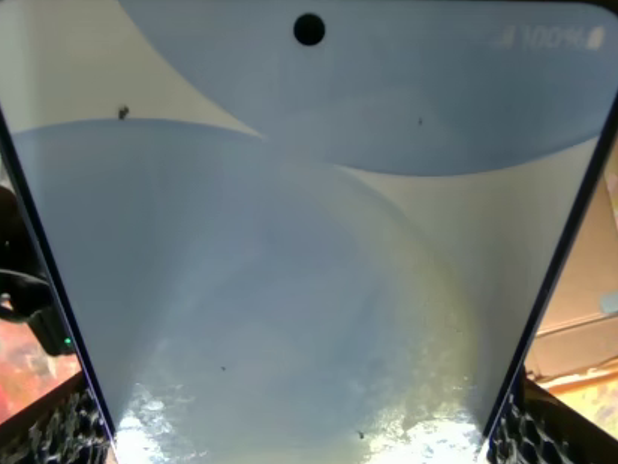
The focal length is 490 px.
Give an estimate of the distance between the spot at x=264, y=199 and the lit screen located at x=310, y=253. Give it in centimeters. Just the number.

1.1

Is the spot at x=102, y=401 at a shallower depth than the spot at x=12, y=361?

Yes

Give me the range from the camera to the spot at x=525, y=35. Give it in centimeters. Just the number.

5.4

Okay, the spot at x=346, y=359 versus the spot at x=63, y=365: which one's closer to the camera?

spot at x=346, y=359

